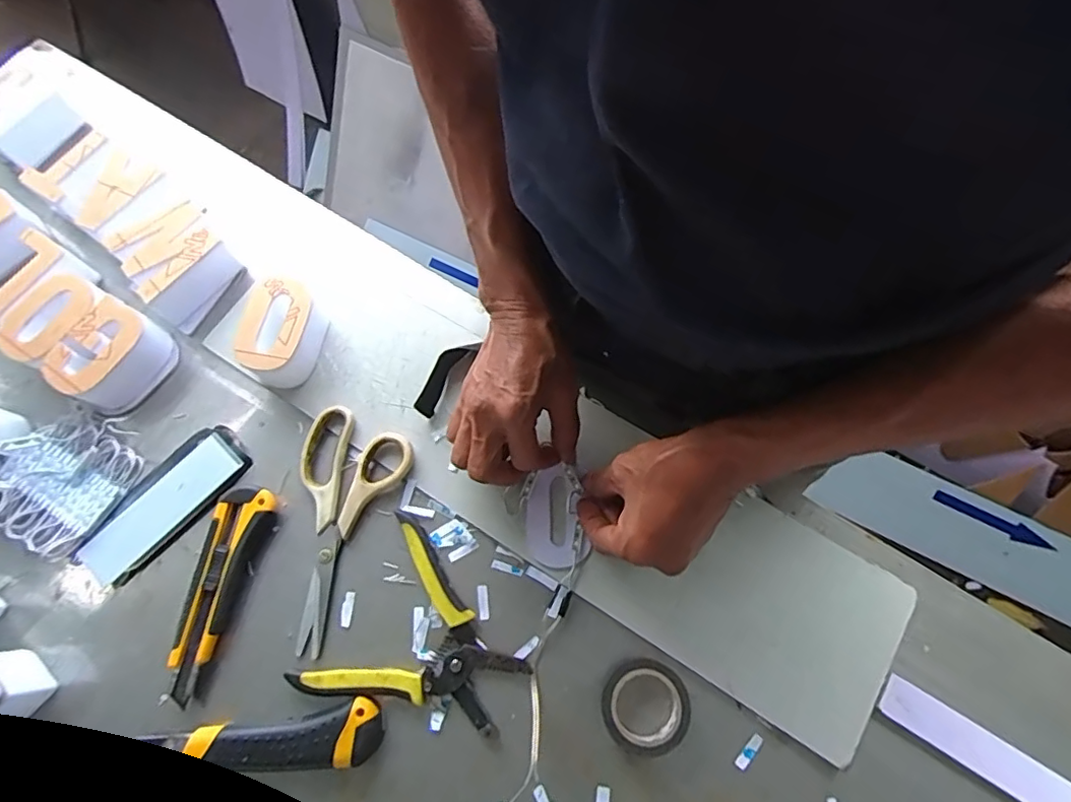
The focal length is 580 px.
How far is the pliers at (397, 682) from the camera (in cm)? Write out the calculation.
Opposite edges: (413, 519), (298, 690)
Actual size across the line of sight ≈ 15.2 cm
Apparent size = √((413 - 298)² + (690 - 519)²) = 206 px
Distance from the camera = focal length × actual size / apparent size = 580 × 15.2 / 206 = 42.8 cm
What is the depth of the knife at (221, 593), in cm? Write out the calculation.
Opposite edges: (267, 489), (168, 697)
Actual size across the line of sight ≈ 17.7 cm
Apparent size = √((267 - 168)² + (697 - 489)²) = 230 px
Distance from the camera = focal length × actual size / apparent size = 580 × 17.7 / 230 = 44.6 cm
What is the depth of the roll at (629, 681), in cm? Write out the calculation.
Opposite edges: (645, 658), (645, 756)
Actual size across the line of sight ≈ 6.9 cm
Apparent size = 756 - 658 = 98 px
Distance from the camera = focal length × actual size / apparent size = 580 × 6.9 / 98 = 40.8 cm
